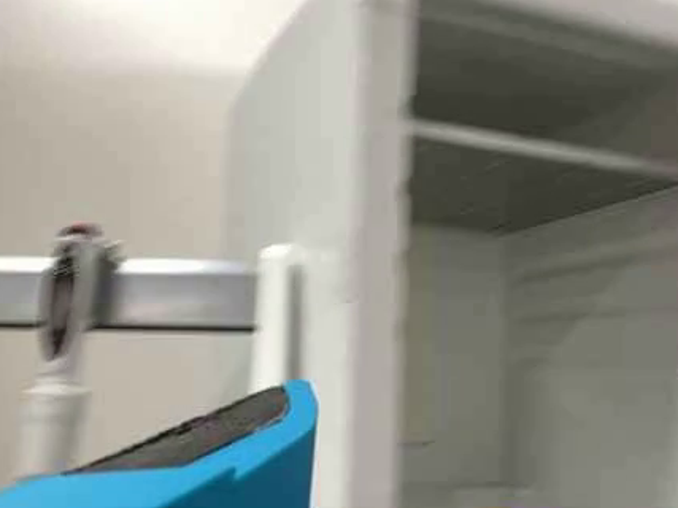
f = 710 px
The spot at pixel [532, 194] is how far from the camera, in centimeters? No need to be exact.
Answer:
63
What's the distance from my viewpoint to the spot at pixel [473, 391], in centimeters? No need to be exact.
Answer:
73
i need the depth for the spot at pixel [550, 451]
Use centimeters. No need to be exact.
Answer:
67
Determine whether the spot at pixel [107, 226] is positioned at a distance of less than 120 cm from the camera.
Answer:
yes
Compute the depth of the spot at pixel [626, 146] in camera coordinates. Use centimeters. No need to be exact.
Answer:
61
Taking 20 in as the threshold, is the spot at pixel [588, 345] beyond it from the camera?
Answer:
yes
